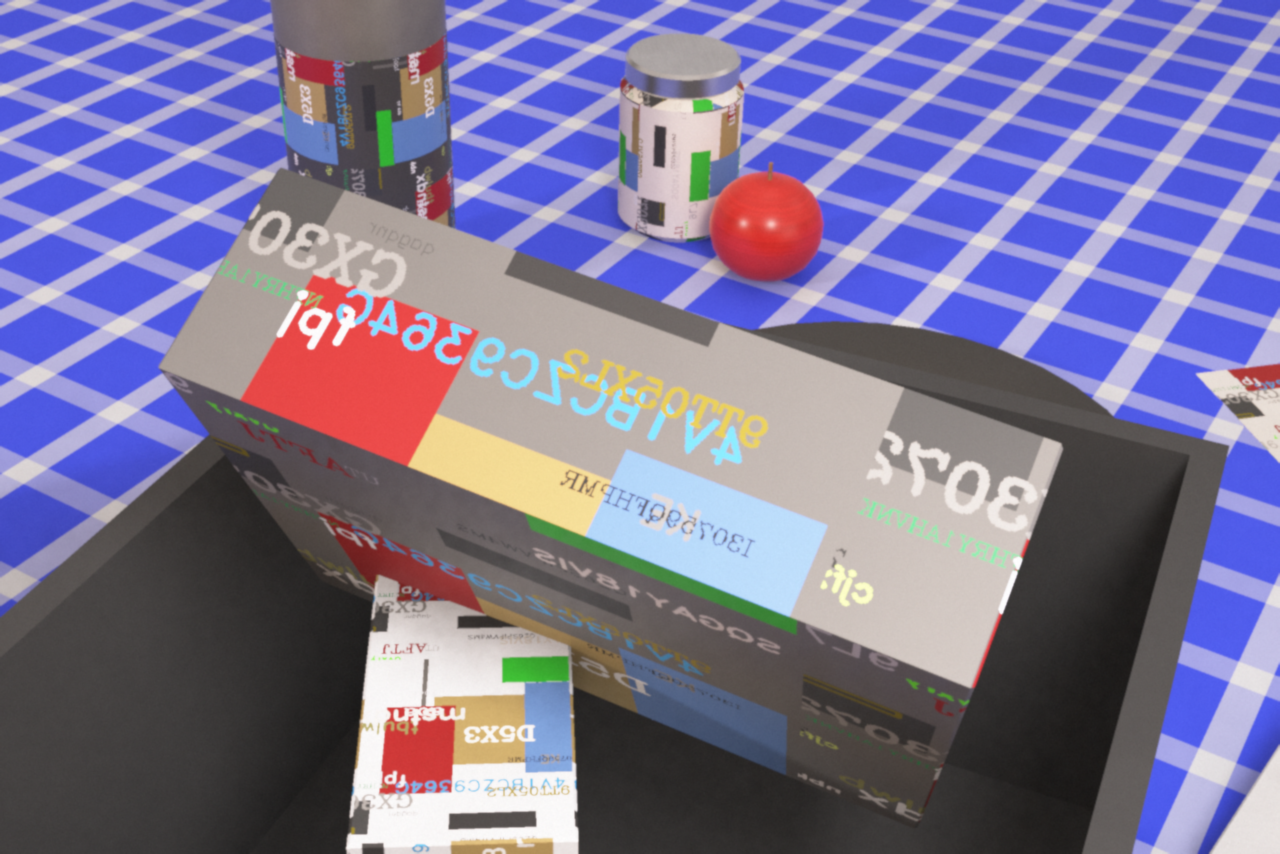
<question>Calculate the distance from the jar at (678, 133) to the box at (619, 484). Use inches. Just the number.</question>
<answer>23.6</answer>
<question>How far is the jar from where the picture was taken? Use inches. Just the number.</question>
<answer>37.2</answer>
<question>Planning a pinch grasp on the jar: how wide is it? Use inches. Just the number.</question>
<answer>2.8</answer>
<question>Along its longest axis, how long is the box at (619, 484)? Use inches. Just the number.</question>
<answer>8.0</answer>
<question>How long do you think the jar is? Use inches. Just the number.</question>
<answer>4.8</answer>
